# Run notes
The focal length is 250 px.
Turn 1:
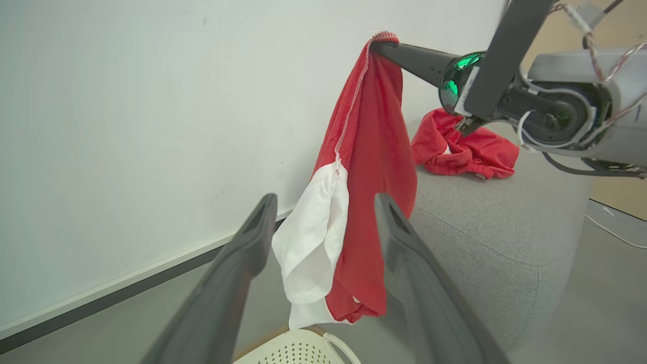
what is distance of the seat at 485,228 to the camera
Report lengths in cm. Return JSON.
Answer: {"value_cm": 41.5}
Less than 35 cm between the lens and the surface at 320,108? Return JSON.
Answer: {"value": false}
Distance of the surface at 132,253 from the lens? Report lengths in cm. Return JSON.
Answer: {"value_cm": 57.7}
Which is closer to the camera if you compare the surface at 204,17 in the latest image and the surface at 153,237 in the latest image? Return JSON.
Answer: {"value": "surface at 204,17 in the latest image"}
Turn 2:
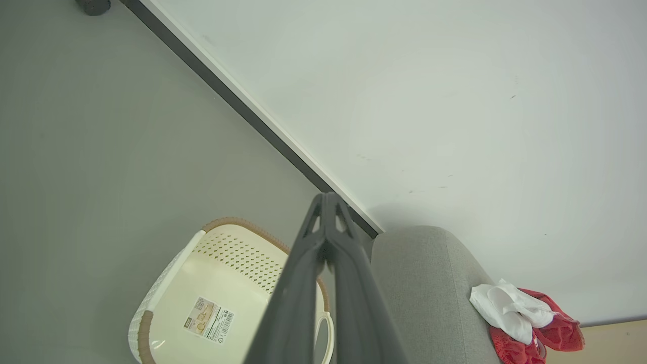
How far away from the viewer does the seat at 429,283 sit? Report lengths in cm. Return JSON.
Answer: {"value_cm": 60.0}
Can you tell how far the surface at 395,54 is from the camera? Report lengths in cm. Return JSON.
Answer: {"value_cm": 54.3}
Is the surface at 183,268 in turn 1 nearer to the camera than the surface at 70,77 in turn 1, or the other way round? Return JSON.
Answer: {"value": "surface at 70,77 in turn 1"}
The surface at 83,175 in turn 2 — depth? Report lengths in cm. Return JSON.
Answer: {"value_cm": 39.3}
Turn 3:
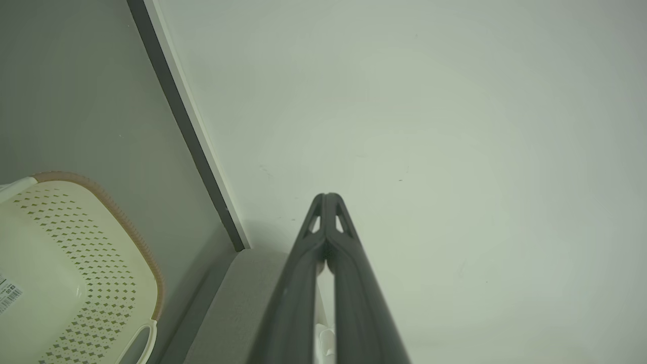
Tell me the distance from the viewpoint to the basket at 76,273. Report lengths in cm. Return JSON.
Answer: {"value_cm": 40.4}
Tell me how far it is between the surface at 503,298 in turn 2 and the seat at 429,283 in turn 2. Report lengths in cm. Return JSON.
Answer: {"value_cm": 15.7}
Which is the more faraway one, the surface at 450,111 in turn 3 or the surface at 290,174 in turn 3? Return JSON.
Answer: {"value": "surface at 290,174 in turn 3"}
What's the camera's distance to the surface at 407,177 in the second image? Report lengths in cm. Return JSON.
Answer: {"value_cm": 76.5}
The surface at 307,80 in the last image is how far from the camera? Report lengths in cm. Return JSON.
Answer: {"value_cm": 57.7}
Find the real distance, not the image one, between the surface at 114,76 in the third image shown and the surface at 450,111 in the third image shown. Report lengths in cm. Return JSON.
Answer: {"value_cm": 76.7}
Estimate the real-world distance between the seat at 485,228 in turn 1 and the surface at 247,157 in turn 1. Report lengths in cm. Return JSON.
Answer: {"value_cm": 56.8}
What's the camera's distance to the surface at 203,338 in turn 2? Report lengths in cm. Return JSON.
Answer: {"value_cm": 45.2}
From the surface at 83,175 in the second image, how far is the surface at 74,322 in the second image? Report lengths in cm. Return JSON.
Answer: {"value_cm": 23.1}
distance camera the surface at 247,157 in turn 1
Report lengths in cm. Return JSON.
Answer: {"value_cm": 66.3}
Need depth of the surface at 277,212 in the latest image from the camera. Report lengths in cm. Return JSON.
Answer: {"value_cm": 80.0}
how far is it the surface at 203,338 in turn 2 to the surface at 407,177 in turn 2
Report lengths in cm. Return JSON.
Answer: {"value_cm": 66.5}
